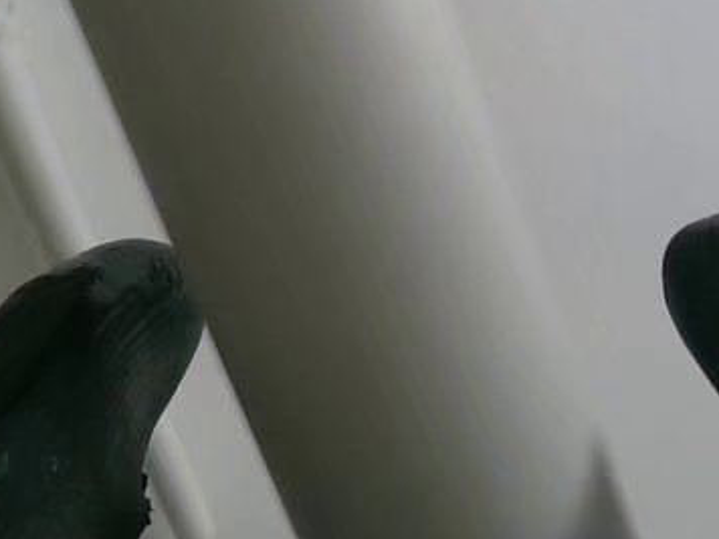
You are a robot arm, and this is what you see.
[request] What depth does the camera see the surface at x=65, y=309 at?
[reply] 7.5 cm
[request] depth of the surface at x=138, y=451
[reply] 8.2 cm
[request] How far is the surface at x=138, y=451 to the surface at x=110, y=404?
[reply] 0.8 cm
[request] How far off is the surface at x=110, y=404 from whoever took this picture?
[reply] 7.7 cm
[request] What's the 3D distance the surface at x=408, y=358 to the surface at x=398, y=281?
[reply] 0.7 cm
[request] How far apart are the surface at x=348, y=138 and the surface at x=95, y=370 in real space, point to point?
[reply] 3.1 cm
